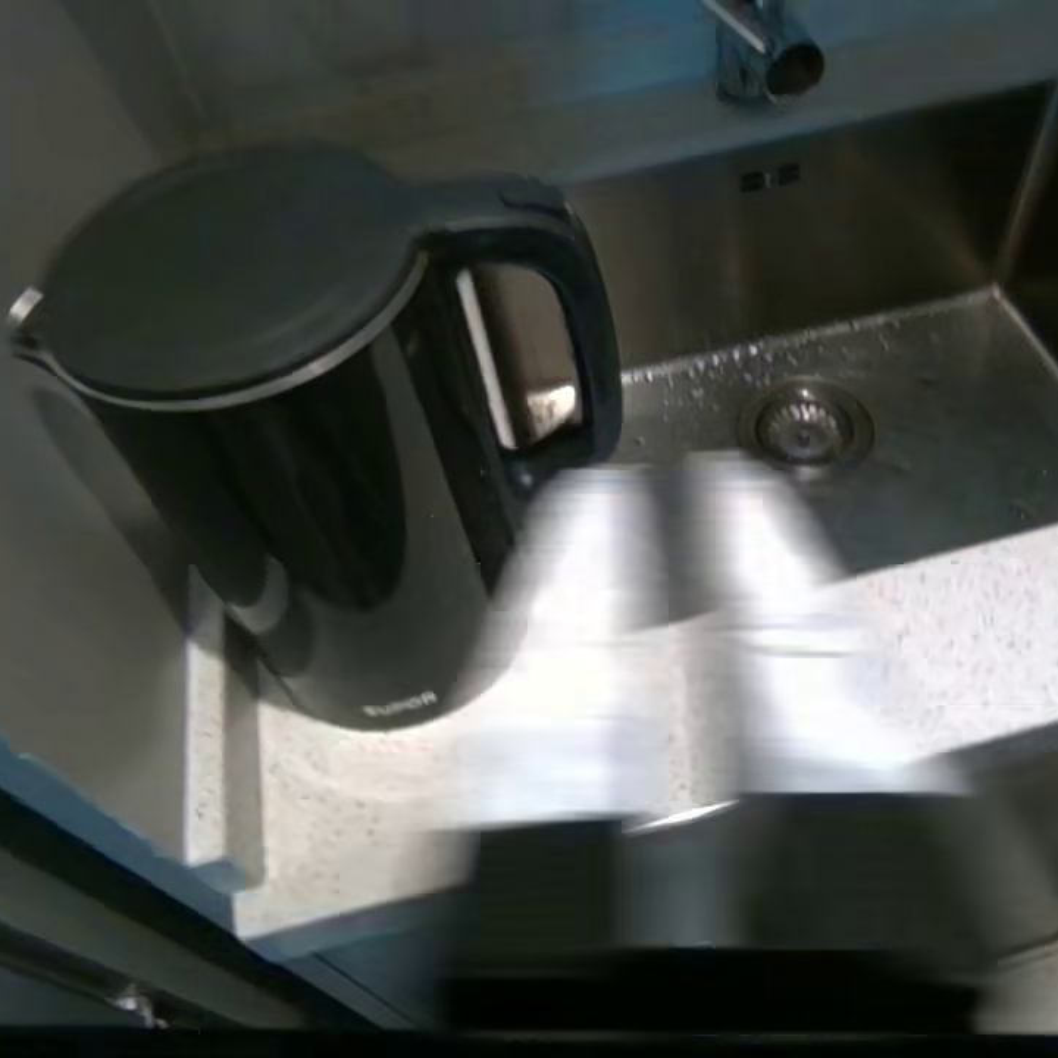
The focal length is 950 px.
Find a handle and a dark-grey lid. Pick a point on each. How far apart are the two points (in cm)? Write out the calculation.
Handle: pixel (498, 222), depth ≈ 32.8 cm
Dark-grey lid: pixel (231, 269), depth ≈ 31.0 cm
Gap in the image plane ≈ 8.9 cm
Depth gap = 32.8 - 31.0 = 1.8 cm
Straight-line distance = sqrt(gap in the image plane^2 + depth gap^2) = sqrt(8.9^2 + 1.8^2) = 9.1 cm
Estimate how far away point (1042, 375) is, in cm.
83.9
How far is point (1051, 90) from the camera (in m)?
0.740
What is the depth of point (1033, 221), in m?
0.822
